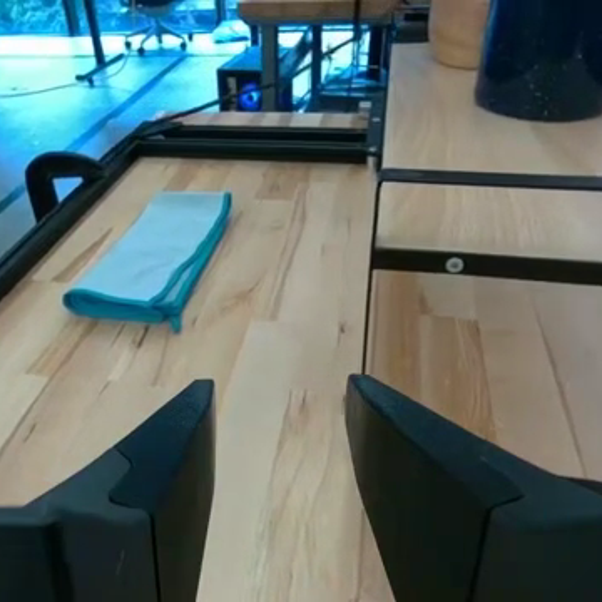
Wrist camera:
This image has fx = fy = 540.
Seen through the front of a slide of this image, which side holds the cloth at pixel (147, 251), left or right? left
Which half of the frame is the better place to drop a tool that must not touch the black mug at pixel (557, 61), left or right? left
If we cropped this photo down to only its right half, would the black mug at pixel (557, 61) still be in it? yes
